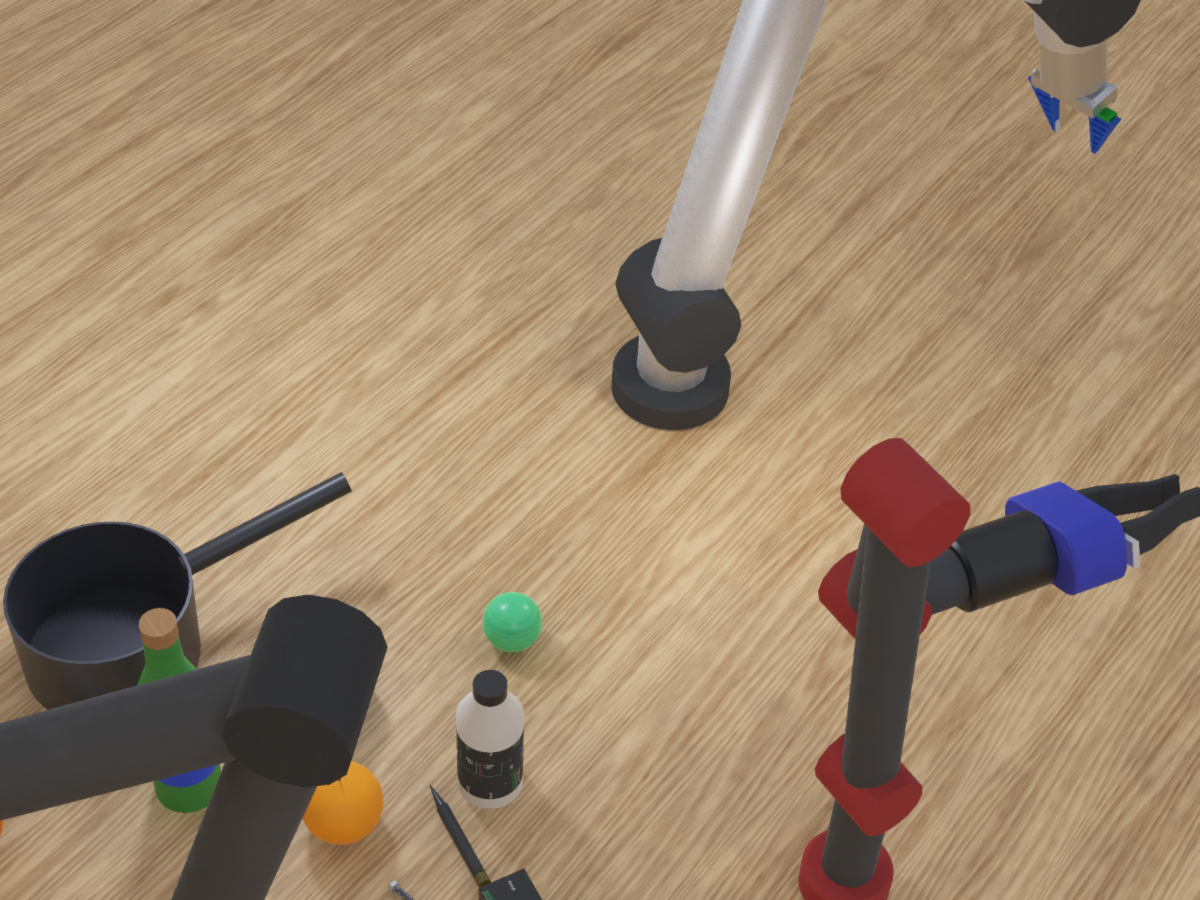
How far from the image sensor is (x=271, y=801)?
1175 mm

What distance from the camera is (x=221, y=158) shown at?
239.2cm

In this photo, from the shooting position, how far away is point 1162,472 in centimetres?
208.1

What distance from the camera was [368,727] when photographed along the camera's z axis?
1810 mm

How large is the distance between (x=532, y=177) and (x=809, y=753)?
2.920 ft

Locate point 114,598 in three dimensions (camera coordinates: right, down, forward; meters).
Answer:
(-0.472, 0.144, 1.899)

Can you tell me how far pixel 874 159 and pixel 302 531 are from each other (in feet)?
2.994

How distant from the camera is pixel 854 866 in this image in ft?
5.404

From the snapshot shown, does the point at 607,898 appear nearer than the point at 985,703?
Yes

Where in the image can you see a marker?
[460, 840]

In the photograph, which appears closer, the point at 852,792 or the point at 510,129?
the point at 852,792

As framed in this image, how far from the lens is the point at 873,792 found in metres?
1.560

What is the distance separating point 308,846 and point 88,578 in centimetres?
36.9

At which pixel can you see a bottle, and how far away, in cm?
(490, 742), 168.1 cm

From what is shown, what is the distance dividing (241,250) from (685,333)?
0.584m

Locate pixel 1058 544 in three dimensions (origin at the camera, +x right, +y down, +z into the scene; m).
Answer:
(0.357, 0.074, 1.521)

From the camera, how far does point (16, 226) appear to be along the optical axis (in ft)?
7.504

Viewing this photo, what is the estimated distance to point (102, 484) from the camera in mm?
2008

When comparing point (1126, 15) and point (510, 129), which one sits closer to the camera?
point (1126, 15)
